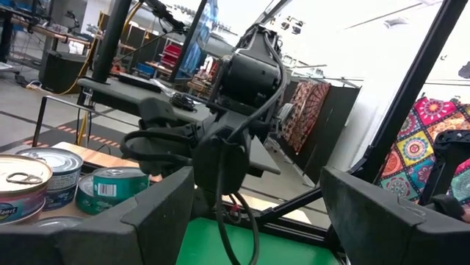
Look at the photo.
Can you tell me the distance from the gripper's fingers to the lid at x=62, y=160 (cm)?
~38.7 cm.
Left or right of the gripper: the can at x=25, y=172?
Left.
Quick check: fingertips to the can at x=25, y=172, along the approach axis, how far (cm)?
~15.2 cm.
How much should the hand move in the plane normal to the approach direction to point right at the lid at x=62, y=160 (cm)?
Left 28.5 cm; down 11.0 cm.
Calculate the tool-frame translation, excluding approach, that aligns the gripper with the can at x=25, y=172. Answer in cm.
Left 26.4 cm; down 8.3 cm.
